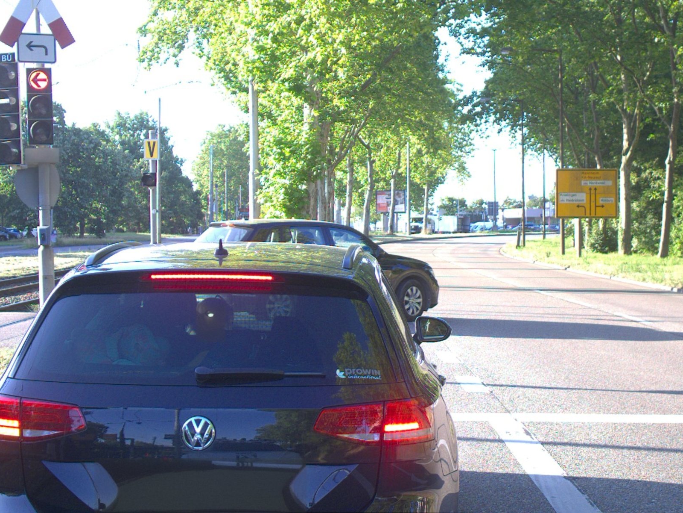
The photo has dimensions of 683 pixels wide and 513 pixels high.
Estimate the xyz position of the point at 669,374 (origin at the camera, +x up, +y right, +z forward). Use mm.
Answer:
(-1260, 3542, 15763)

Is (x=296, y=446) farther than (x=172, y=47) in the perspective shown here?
No

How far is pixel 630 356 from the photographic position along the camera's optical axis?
18.0 m

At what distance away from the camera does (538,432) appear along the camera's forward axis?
11.0 metres

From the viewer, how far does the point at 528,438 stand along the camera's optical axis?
10.6m

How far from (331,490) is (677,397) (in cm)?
933

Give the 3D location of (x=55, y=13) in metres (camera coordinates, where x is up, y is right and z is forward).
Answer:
(2.55, -3.02, 15.48)

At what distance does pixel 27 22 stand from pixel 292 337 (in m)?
11.3

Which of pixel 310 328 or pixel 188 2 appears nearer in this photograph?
pixel 310 328

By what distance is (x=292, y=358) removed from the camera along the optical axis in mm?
4839

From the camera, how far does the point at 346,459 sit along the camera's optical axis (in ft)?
15.6

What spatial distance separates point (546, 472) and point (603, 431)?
1957mm

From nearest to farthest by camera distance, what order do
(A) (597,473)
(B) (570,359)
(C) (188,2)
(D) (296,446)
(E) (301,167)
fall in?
(D) (296,446) → (A) (597,473) → (B) (570,359) → (E) (301,167) → (C) (188,2)

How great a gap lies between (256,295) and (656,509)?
12.6 ft

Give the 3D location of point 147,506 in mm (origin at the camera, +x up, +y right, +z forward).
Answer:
(-802, -626, 4736)

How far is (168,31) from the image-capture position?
6242 centimetres

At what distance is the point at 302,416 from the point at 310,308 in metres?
0.42

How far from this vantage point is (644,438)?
10809mm

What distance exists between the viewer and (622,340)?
66.6 feet

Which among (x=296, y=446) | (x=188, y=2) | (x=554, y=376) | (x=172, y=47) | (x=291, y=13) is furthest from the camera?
(x=172, y=47)

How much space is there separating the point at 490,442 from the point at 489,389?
3286 mm

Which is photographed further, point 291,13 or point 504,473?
point 291,13

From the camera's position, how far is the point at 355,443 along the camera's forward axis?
4825 millimetres
